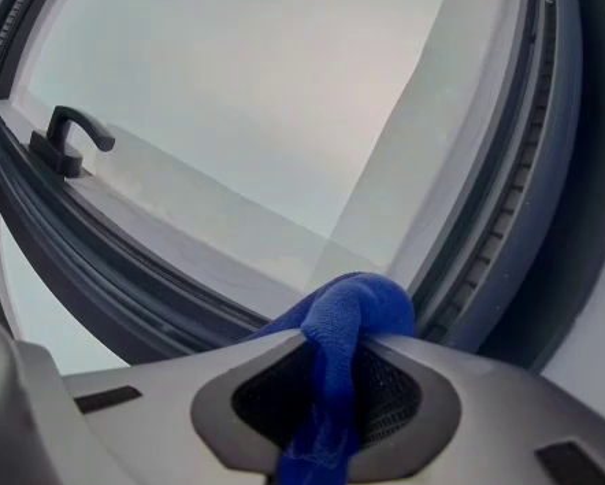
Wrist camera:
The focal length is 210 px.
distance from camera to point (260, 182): 15.8 cm.
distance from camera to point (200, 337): 11.8 cm.
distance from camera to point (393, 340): 8.5 cm.
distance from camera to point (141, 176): 16.6 cm.
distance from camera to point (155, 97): 14.7 cm.
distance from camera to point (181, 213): 17.0 cm.
